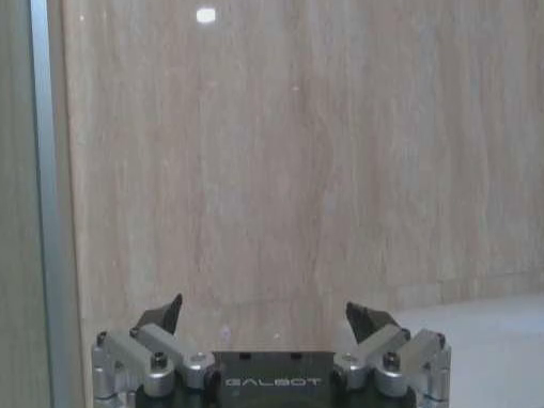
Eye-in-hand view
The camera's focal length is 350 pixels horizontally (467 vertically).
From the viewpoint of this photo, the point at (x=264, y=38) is 555 mm away.
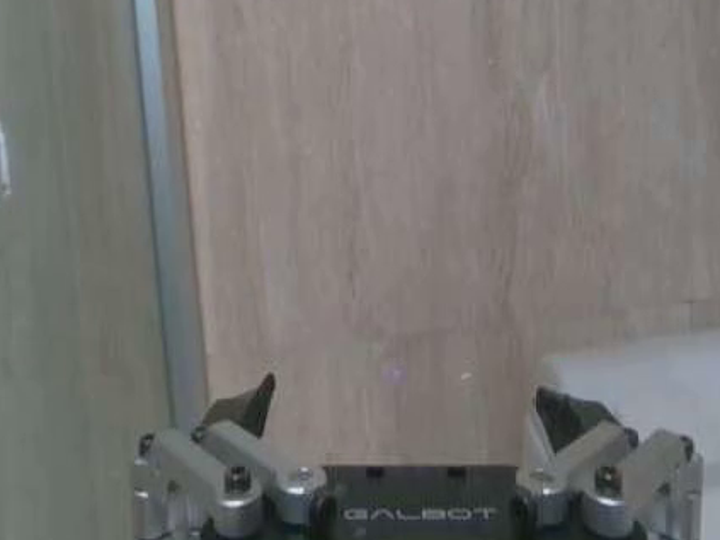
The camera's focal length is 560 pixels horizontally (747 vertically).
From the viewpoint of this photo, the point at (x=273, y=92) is 692 mm away.
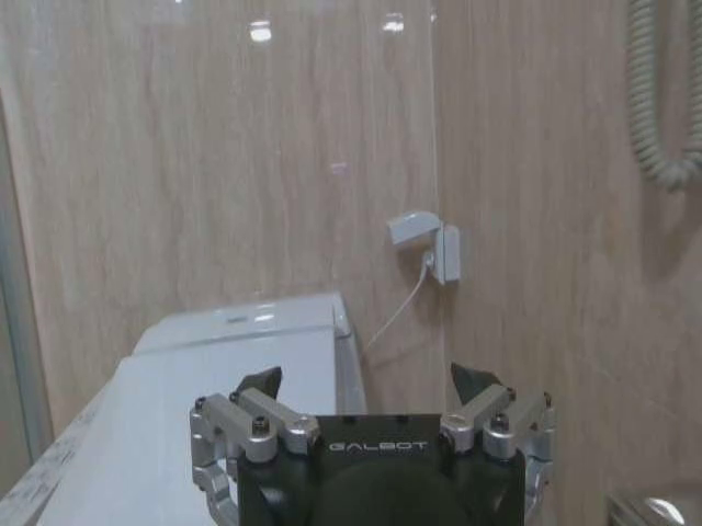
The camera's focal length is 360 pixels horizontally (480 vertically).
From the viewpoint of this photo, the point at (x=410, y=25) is 881 mm away.
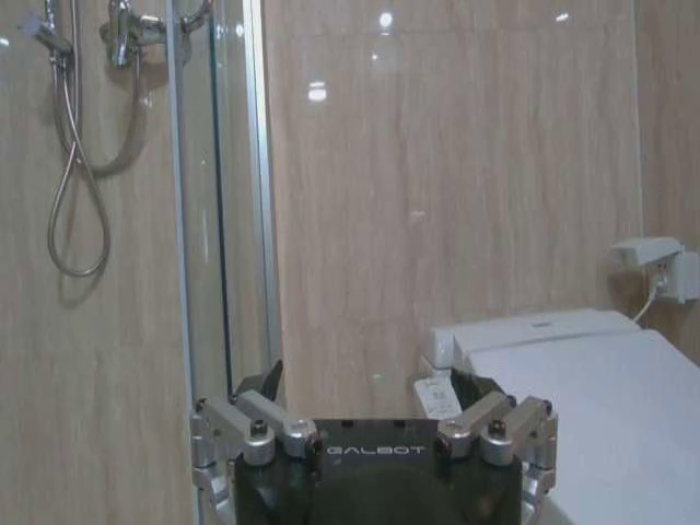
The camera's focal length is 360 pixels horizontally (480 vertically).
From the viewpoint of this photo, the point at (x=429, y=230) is 1033 mm away.
